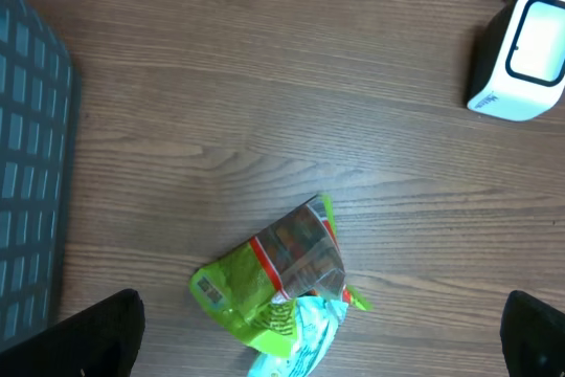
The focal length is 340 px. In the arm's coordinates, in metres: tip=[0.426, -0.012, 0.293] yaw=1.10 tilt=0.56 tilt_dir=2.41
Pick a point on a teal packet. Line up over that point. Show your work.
Teal packet: pixel (319, 312)
Spot straight below the gripper: (275, 242)
Gap right in the image ≈ 0.047 m
Gap up in the image ≈ -0.072 m
Image right, in the arm's axes = (cos(yaw), sin(yaw)) = (cos(1.10), sin(1.10)) = (0.454, 0.891)
Image up, in the arm's axes = (-sin(yaw), cos(yaw)) = (-0.891, 0.454)
Move = gap right × image right + gap up × image up = 0.047 × (0.454, 0.891) + (-0.072) × (-0.891, 0.454) = (0.085, 0.009) m
Target = tip + move = (0.426, -0.012) + (0.085, 0.009) = (0.511, -0.003) m
Distance to move = √(0.085² + 0.009²) = 0.085 m
Lined up before the move (within 0.02 m)? 0.085 ≥ 0.02, so no
